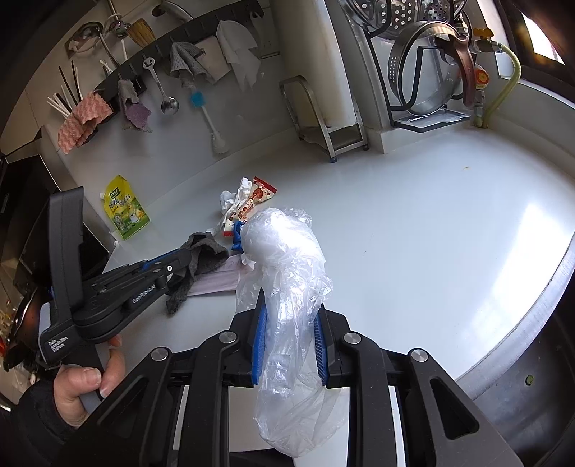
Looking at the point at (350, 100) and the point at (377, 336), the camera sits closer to the point at (377, 336).
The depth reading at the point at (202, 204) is 46.5cm.
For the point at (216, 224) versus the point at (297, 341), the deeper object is the point at (216, 224).
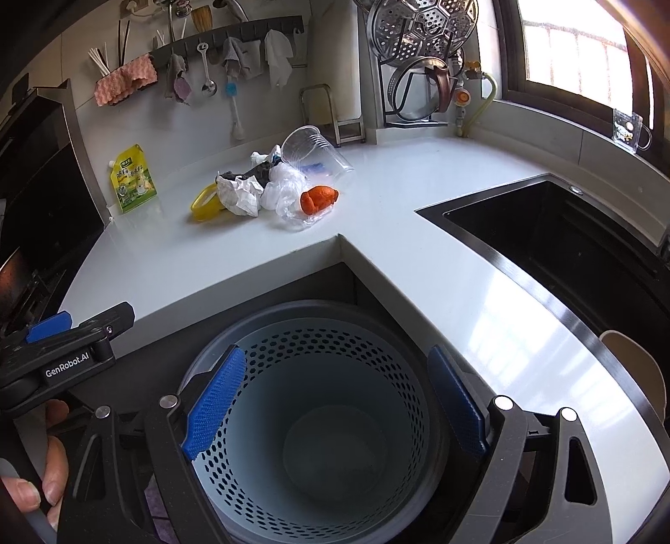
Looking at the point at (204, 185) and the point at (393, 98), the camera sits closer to the point at (393, 98).
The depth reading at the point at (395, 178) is 36.9cm.
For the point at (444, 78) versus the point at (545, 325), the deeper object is the point at (444, 78).
